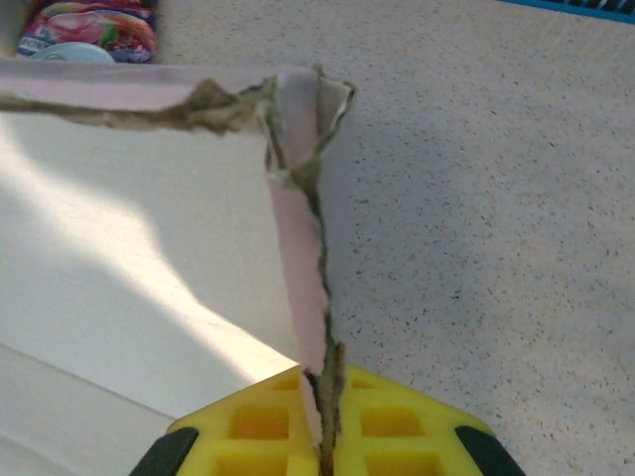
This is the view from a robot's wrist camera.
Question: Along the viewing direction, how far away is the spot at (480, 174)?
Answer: 330 mm.

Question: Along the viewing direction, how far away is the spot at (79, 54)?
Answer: 292 mm.

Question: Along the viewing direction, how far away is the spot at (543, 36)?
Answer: 401 mm.

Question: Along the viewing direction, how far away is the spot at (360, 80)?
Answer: 369 mm.

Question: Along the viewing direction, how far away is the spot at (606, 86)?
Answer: 374 mm.

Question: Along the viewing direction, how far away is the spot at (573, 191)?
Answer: 325 mm.

